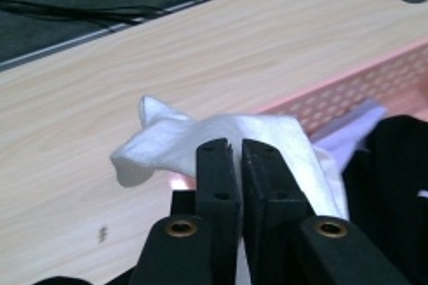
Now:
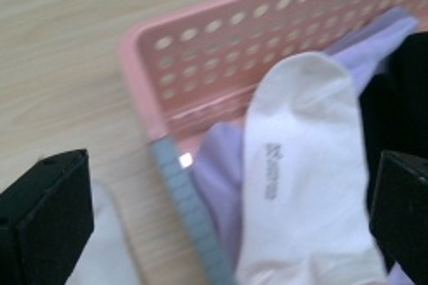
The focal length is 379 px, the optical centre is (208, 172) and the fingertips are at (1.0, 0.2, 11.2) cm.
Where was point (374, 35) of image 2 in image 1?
[352, 123]
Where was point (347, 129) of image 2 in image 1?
[333, 197]
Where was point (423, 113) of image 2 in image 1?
[390, 184]
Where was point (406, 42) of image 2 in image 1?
[378, 126]
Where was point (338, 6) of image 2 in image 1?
[322, 104]
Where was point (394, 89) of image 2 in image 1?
[368, 164]
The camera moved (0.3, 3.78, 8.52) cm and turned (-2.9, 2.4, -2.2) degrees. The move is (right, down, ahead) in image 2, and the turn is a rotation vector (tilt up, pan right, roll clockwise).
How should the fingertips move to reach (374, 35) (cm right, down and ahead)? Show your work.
Same point in image 1: (352, 123)
Lens distortion: small
With the camera's turn undone = (352, 123) rotated by (2.9, -2.4, 2.2) degrees = (337, 109)
Shift in y = 109 - 35 = 74 px
Pixels from centre = 109 - 172 = -63 px
Depth = (focal length * move down - pixels from centre * move ahead) / shift = (379 * 3.78 - (-63) * 8.52) / 74 = (1432.62 - (-536.76)) / 74 = 1969.38 / 74 = 26.6 cm
Right of the camera = (x - centre x) * depth / focal length = (374 - 208) * 26.6 / 379 = 11.7 cm
Down from the camera = (y - centre y) * depth / focal length = (35 - 172) * 26.6 / 379 = -9.6 cm
Offset = (right, down, depth) - fingertips = (11.7, -9.6, 26.6) - (1.0, 0.2, 11.2) = (10.7, -9.8, 15.4) cm
Is that point where the fingertips would close? no
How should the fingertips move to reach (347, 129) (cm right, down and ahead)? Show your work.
Same point in image 1: (333, 197)
Lens distortion: small
With the camera's turn undone = (333, 197) rotated by (2.9, -2.4, 2.2) degrees = (315, 182)
Shift in y = 182 - 129 = 53 px
Pixels from centre = 182 - 172 = 10 px
Depth = (focal length * move down - pixels from centre * move ahead) / shift = (379 * 3.78 - 10 * 8.52) / 53 = (1432.62 - 85.2) / 53 = 1347.42 / 53 = 25.4 cm
Right of the camera = (x - centre x) * depth / focal length = (347 - 208) * 25.4 / 379 = 9.3 cm
Down from the camera = (y - centre y) * depth / focal length = (129 - 172) * 25.4 / 379 = -2.9 cm
Offset = (right, down, depth) - fingertips = (9.3, -2.9, 25.4) - (1.0, 0.2, 11.2) = (8.3, -3.1, 14.2) cm
Is that point where the fingertips would close? no
